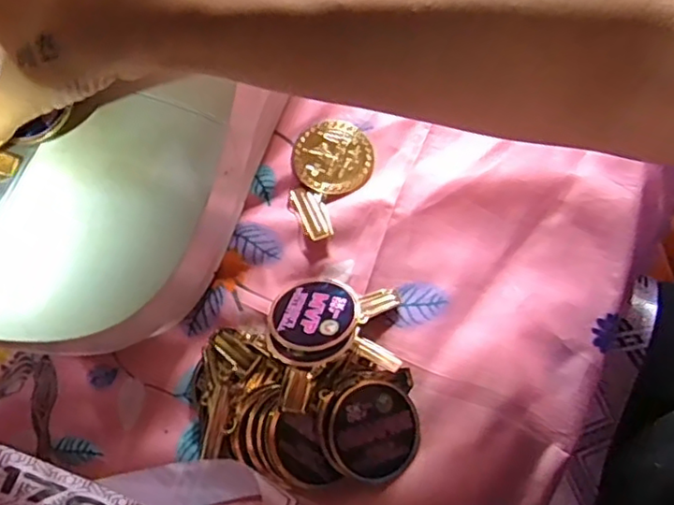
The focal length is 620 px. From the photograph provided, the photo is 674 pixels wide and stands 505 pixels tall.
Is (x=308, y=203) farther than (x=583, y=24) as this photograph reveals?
Yes

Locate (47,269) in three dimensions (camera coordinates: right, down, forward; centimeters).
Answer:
(-13.4, 0.8, 28.4)

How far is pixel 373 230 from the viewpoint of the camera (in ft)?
1.21

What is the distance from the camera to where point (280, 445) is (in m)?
0.31

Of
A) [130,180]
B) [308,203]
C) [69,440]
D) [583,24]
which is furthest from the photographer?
[308,203]

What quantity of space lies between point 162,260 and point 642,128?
0.23 metres

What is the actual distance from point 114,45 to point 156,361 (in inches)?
6.86

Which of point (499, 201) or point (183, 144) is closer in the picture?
point (183, 144)

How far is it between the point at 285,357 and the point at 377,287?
71 millimetres

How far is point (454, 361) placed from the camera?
338 millimetres

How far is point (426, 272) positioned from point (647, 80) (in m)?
0.15

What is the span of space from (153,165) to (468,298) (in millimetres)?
185

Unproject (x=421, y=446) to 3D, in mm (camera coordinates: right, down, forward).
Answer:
(45, 102, 324)

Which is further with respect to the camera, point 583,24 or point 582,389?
point 582,389

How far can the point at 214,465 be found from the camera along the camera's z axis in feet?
1.03

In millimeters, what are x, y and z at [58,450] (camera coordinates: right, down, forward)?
(-152, 108, 337)

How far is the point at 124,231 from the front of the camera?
0.966 ft

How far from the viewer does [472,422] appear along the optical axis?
324 millimetres

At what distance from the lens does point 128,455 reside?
1.083 feet

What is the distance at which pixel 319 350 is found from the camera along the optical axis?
32.9cm

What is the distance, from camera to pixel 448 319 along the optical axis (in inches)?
13.63

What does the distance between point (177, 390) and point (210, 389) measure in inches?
0.84

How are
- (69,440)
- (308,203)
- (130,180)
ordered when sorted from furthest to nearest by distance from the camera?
(308,203) → (69,440) → (130,180)
